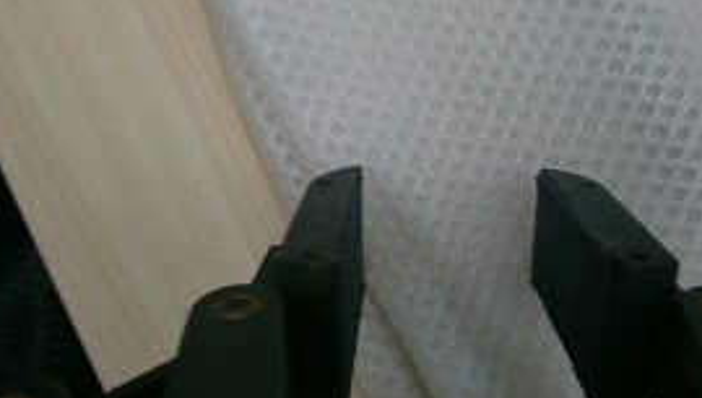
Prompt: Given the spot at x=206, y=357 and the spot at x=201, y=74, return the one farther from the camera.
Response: The spot at x=201, y=74

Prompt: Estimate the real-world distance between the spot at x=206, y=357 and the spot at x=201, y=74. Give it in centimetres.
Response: Approx. 8.3 centimeters

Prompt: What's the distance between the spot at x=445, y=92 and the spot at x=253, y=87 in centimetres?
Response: Approx. 4.2 centimeters

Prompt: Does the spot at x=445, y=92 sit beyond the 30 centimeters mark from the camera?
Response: No

